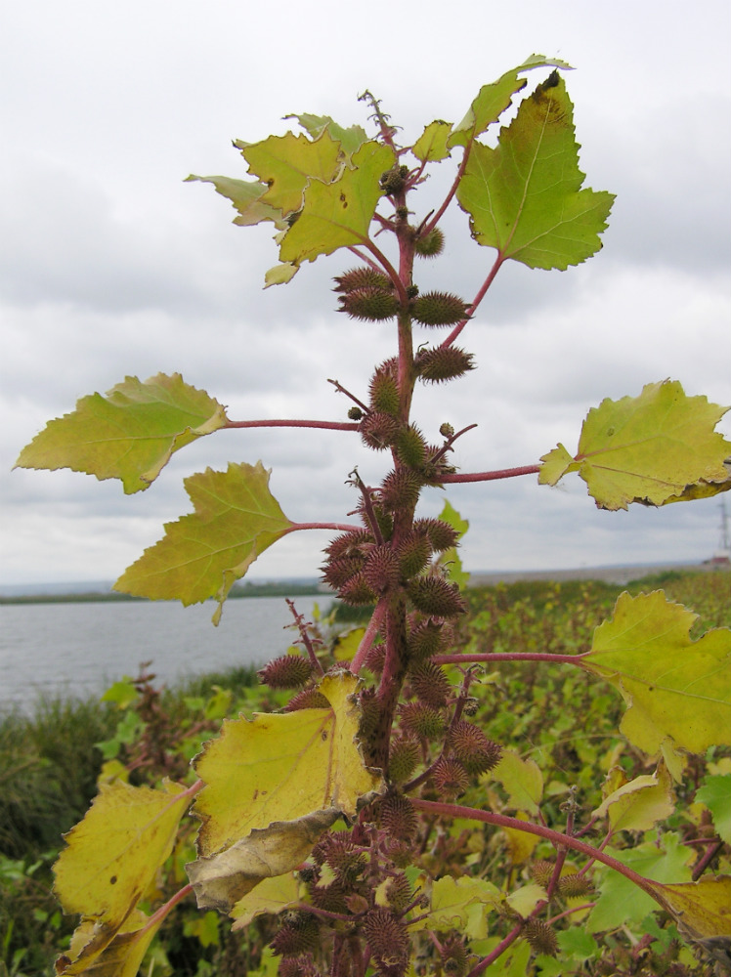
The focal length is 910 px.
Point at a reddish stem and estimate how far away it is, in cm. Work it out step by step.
Position in the image: (541, 833)
Endpoints: (410, 798), (657, 892)
Apparent span = √((657 - 410)² + (892 - 798)²) = 264 px
Physical span ≈ 9.8 cm
Depth = focal length × physical span / apparent span = 910 × 9.8 / 264 = 33.8 cm
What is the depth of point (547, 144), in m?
0.335
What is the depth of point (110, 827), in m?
0.336
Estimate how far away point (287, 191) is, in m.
0.321
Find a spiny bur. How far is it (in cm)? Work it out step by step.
Position in the image: (436, 597)
Endpoints: (408, 585), (466, 610)
Apparent span = √((466 - 408)² + (610 - 585)²) = 63 px
Physical span ≈ 2.4 cm
Depth = focal length × physical span / apparent span = 910 × 2.4 / 63 = 34.7 cm
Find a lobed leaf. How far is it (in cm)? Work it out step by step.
Position in the image: (276, 791)
Endpoints: (195, 891), (358, 680)
Apparent span = √((358 - 195)² + (891 - 680)²) = 267 px
Physical span ≈ 8.1 cm
Depth = focal length × physical span / apparent span = 910 × 8.1 / 267 = 27.6 cm
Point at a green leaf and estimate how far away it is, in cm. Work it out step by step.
Position in the image: (127, 430)
Endpoints: (16, 463), (219, 404)
Apparent span = √((219 - 16)² + (463 - 404)²) = 211 px
Physical span ≈ 7.9 cm
Depth = focal length × physical span / apparent span = 910 × 7.9 / 211 = 34.1 cm
